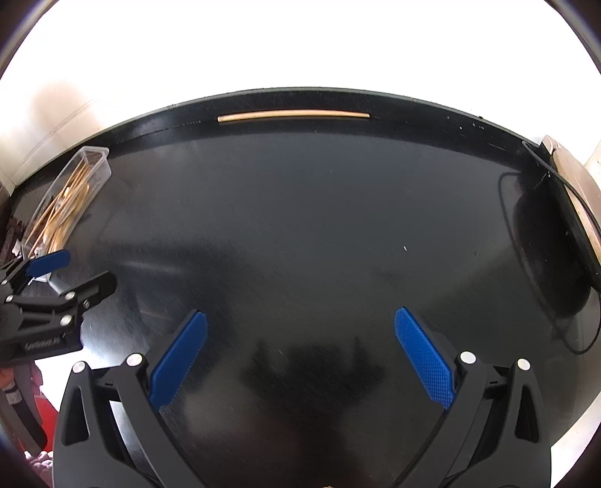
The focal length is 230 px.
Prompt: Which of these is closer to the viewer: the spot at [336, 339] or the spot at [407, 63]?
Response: the spot at [336, 339]

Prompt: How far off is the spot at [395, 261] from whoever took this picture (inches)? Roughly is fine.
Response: 6 inches

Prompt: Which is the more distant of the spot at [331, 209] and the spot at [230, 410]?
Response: the spot at [331, 209]

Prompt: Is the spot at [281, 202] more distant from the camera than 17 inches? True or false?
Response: false

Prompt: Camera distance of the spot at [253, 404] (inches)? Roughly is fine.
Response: 4 inches

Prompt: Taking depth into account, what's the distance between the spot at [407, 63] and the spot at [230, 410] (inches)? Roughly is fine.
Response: 16 inches

